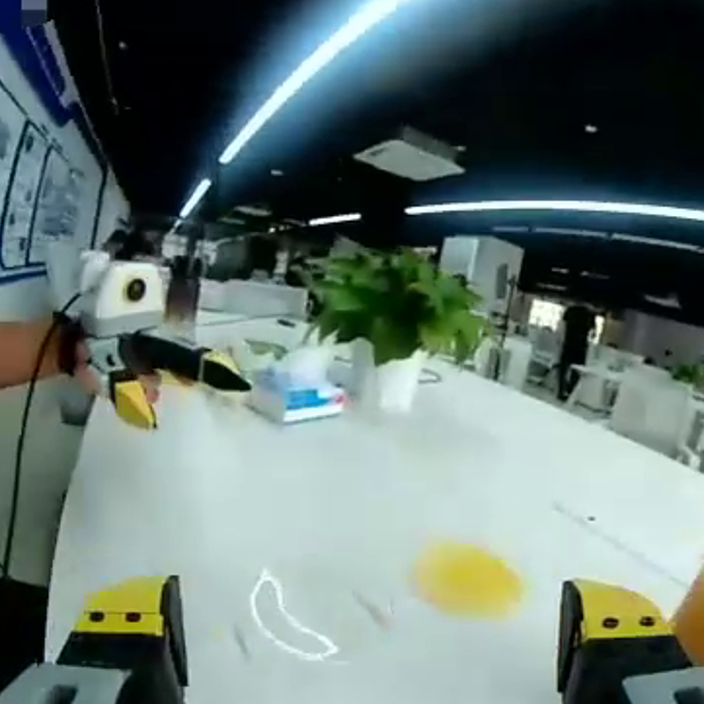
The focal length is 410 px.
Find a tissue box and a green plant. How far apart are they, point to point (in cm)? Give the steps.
Tissue box: at (289, 402), depth ≈ 60.9 cm
Green plant: at (389, 299), depth ≈ 71.4 cm
Difference in the image plane ≈ 23.2 cm
Depth difference = 71.4 - 60.9 = 10.5 cm
Straight-line distance = √(difference in the image plane² + depth difference²) = √(23.2² + 10.5²) = 25.5 cm
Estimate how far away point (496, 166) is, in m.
3.875
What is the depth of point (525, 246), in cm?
502.7
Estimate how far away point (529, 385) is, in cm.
479.2
